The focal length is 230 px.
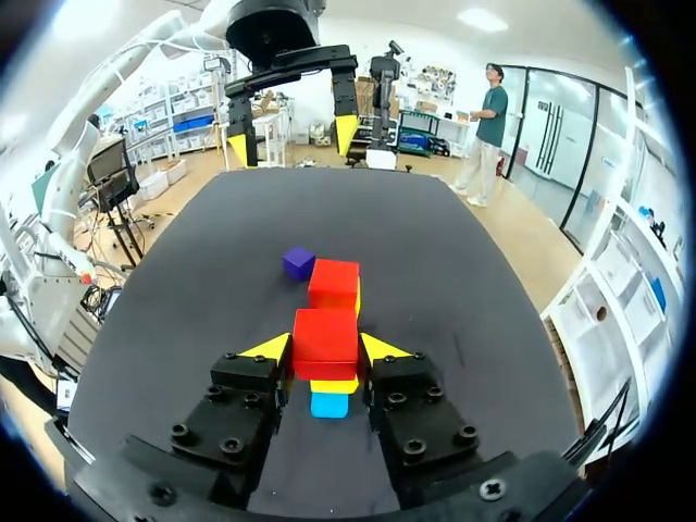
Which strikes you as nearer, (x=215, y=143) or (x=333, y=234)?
(x=333, y=234)

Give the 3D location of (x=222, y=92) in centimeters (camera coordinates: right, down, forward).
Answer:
(-199.6, -289.8, 305.7)

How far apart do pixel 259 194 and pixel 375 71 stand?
7.291 ft

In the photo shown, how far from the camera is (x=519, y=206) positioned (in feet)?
7.791

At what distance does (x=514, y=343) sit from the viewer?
220 millimetres

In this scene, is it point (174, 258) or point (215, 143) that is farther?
point (215, 143)

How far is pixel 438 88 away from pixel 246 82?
4786 mm

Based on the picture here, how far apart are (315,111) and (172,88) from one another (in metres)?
2.936

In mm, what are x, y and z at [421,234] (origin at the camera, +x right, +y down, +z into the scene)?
(162, -34, 398)

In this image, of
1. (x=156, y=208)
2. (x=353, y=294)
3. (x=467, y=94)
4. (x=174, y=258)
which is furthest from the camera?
(x=467, y=94)

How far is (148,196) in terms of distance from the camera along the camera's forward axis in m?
2.090

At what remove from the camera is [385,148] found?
2.349m

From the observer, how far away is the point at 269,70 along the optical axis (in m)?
0.166

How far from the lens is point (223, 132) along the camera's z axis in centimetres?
175.1

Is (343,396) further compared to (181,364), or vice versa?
(181,364)

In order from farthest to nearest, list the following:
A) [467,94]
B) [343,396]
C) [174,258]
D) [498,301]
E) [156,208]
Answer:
[467,94]
[156,208]
[174,258]
[498,301]
[343,396]

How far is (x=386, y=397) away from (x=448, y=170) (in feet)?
12.501

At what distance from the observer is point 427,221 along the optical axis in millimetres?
432

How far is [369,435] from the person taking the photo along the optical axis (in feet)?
0.517

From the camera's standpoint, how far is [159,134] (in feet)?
7.401

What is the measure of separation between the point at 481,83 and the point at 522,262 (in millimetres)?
4054

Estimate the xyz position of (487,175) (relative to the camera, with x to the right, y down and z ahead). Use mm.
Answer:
(1544, -771, 1818)

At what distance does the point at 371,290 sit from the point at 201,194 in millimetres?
478
